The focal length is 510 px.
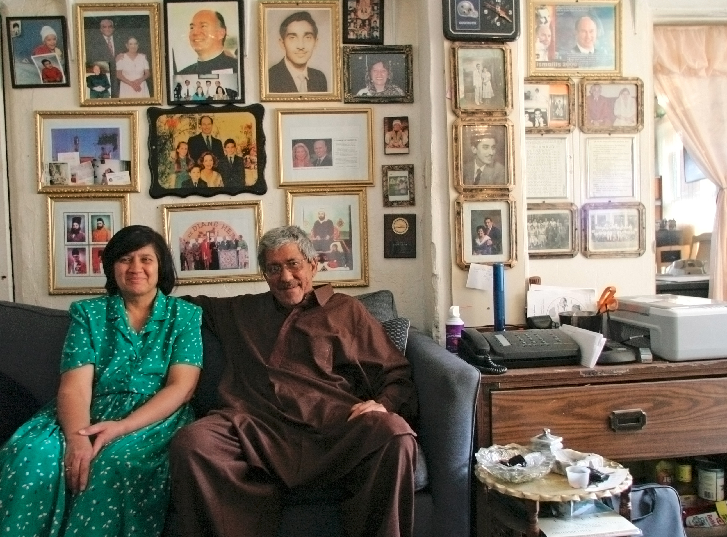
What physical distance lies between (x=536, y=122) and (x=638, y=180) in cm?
52

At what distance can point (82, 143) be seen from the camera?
215cm

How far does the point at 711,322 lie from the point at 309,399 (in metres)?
1.26

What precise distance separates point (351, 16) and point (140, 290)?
1.43m

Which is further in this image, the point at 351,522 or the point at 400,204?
the point at 400,204

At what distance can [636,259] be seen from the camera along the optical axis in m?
2.26

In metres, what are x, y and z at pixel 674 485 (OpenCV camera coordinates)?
(1.16, 0.81, 1.92)

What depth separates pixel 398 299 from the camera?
7.33ft

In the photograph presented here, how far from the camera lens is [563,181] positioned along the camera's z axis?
2242 millimetres

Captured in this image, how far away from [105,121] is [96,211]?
1.24 ft

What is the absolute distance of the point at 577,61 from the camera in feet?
7.36

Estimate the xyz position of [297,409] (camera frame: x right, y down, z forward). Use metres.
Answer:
(-0.20, 0.43, 1.55)

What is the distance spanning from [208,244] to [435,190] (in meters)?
0.98

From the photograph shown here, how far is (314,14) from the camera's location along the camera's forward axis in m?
2.19

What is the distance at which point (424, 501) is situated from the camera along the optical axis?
1.39 metres

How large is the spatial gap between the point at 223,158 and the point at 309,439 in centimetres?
126

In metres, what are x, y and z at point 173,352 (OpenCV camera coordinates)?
(-0.62, 0.27, 1.67)

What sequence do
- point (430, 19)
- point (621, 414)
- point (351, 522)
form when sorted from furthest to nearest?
point (430, 19), point (621, 414), point (351, 522)

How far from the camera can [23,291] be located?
2146 mm

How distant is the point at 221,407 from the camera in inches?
64.3

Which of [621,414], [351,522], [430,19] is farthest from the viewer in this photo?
[430,19]

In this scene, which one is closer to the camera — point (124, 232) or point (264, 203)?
point (124, 232)
